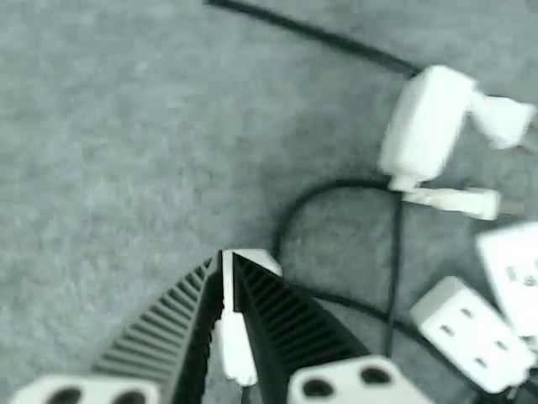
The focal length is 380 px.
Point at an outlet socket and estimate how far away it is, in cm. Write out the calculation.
Position in the image: (469, 333)
Endpoints: (451, 362), (497, 313)
Size in the image = √((497 − 451)² + (362 − 313)²) = 67 px
Real size ≈ 3.1 cm
Depth = focal length × real size / size in the image = 380 × 3.1 / 67 = 17.6 cm
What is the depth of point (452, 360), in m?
0.18
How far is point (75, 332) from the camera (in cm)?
17.3
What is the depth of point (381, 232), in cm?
19.3
